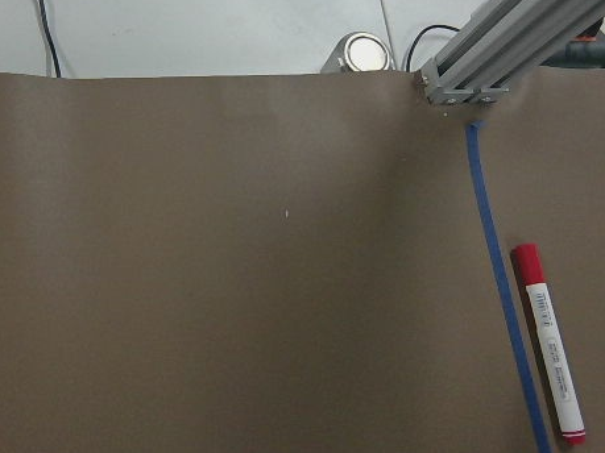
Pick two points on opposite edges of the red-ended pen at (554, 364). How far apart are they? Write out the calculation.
Real size ≈ 14.3 cm
Edge pixels: (523, 246), (576, 444)
Apparent size = √((576 − 523)² + (444 − 246)²) = 205 px
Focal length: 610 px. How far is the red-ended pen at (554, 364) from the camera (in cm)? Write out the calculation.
Depth = focal length × real size / apparent size = 610 × 14.3 / 205 = 42.6 cm
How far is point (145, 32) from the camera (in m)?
0.573
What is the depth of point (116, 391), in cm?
37.6
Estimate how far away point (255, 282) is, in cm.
41.8
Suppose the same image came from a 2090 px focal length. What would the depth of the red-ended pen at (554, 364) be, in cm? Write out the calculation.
Depth = focal length × real size / apparent size = 2090 × 14.3 / 205 = 145.8 cm
